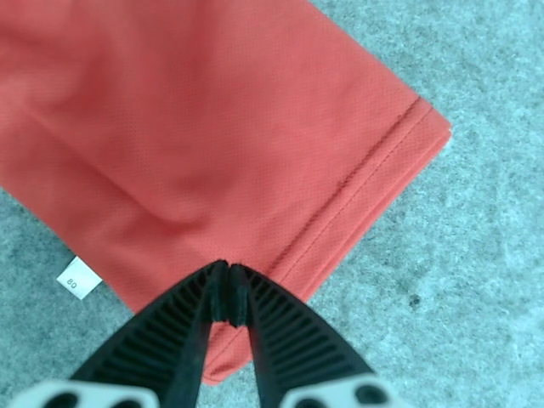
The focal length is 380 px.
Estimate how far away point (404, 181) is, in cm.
16.9
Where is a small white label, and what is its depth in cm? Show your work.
Location: (79, 277)
Opposite edges: (66, 268), (90, 291)
Apparent size = sqrt((90 - 66)^2 + (291 - 268)^2) = 33 px
Real size ≈ 1.5 cm
Distance from the camera = focal length * real size / apparent size = 380 * 1.5 / 33 = 17.3 cm
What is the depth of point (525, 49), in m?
0.185
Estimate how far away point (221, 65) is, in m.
0.168
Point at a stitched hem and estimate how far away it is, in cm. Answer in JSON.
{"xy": [374, 166], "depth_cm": 16.8}
